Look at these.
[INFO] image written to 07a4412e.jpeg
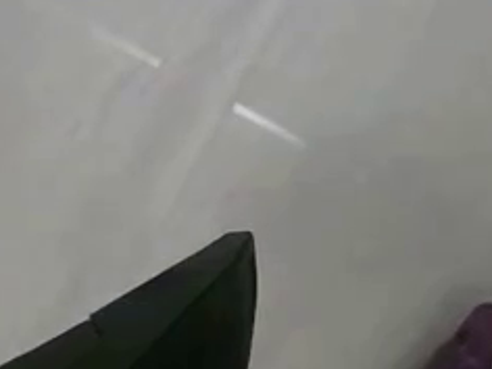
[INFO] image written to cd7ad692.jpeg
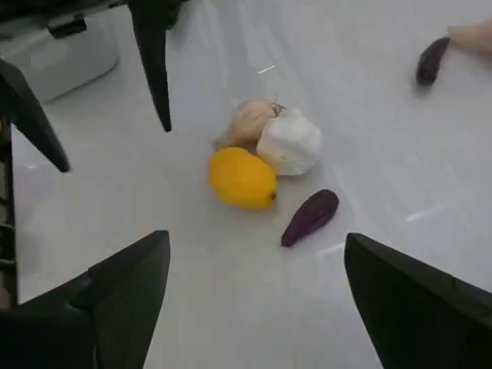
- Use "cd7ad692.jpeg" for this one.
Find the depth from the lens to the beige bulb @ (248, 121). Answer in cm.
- 30.2 cm
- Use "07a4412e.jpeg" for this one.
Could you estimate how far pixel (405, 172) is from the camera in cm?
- 25.3 cm
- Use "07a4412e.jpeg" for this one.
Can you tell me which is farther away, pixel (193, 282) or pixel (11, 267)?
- pixel (11, 267)
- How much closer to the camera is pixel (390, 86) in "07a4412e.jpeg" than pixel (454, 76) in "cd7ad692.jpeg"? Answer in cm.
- 6.0 cm
